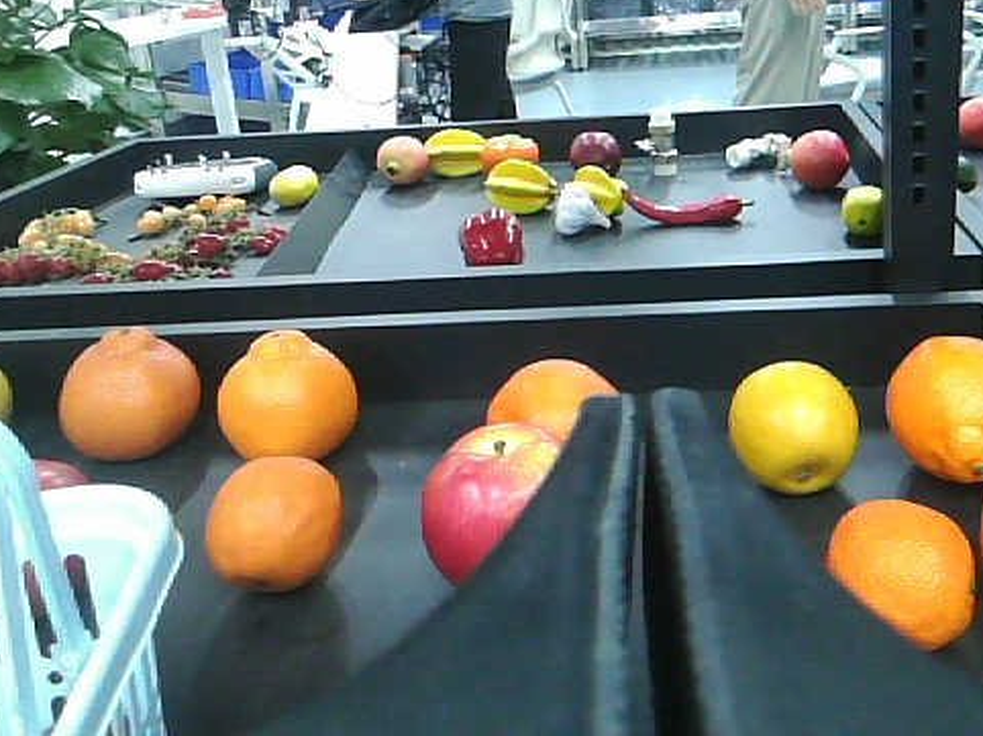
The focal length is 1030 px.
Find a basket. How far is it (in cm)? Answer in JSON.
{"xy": [70, 653], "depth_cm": 33.4}
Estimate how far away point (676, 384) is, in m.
0.838
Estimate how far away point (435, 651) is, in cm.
7.0
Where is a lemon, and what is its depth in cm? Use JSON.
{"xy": [794, 418], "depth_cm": 64.9}
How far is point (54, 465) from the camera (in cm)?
62.3
